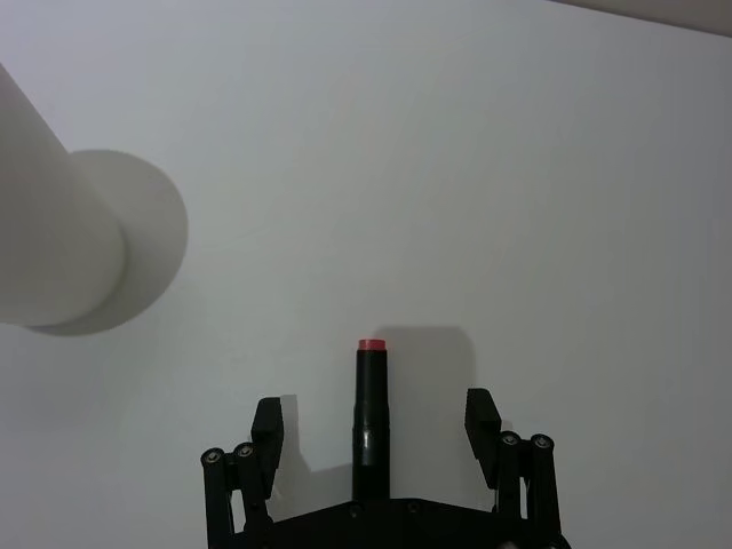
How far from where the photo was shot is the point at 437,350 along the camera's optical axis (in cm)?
25.5

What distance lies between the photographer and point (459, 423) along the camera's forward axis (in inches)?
9.89

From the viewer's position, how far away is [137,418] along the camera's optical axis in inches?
9.21

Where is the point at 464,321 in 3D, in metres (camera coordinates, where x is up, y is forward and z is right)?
(-0.027, 0.259, 0.056)

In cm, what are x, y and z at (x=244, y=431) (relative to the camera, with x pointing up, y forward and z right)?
(-8.2, 23.5, -6.5)

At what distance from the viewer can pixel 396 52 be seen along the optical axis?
0.28 metres

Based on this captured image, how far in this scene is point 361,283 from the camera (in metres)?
0.26

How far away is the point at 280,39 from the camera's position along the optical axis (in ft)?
0.90

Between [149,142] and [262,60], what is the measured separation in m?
0.08

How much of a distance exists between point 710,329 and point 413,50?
254 millimetres

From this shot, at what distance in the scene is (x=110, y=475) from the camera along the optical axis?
22.9cm

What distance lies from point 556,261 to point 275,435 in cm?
19.7

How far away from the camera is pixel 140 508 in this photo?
0.23 metres

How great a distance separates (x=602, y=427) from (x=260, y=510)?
215mm

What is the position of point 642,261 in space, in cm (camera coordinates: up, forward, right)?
(0.8, 27.7, 17.0)

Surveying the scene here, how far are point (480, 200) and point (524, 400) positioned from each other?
0.391 ft

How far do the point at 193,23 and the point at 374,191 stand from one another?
15.1cm

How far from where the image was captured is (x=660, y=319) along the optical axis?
27.3cm
